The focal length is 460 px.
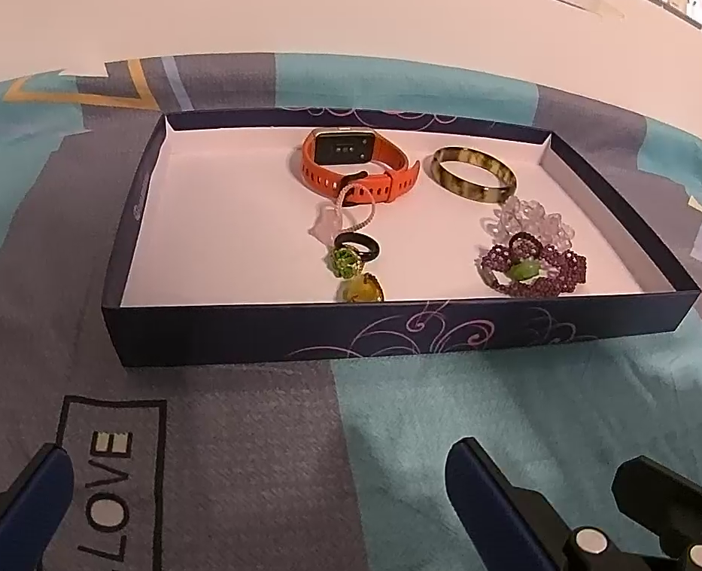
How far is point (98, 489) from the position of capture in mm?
122

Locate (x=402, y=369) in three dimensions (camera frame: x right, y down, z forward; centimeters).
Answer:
(2.1, 3.3, 18.2)

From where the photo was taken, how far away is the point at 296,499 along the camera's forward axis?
0.444ft

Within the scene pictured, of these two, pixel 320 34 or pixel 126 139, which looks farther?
pixel 320 34

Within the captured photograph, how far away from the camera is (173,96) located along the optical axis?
34.3 centimetres

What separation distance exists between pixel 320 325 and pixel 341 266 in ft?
0.178

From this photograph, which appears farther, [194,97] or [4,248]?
[194,97]

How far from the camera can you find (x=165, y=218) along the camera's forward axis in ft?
0.748

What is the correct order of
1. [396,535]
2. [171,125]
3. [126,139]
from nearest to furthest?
[396,535]
[171,125]
[126,139]

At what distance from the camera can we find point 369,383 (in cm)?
17.4

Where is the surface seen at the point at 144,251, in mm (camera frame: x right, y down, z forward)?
(-98, -18, 206)

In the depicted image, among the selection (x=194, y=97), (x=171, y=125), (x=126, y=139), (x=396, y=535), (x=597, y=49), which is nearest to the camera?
(x=396, y=535)

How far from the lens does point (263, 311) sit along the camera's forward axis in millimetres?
153

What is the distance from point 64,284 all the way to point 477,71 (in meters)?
0.391

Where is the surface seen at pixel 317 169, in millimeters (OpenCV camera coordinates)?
(-18, -65, 256)

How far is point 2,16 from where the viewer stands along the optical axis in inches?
10.48

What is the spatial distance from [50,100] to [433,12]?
1.122 feet

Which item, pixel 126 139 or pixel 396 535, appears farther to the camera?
pixel 126 139

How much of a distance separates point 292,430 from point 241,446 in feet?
0.061

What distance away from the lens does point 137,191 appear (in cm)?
20.4

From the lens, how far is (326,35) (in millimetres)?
357

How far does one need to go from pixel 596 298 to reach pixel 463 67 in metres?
0.294

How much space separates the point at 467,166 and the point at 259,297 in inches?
7.97
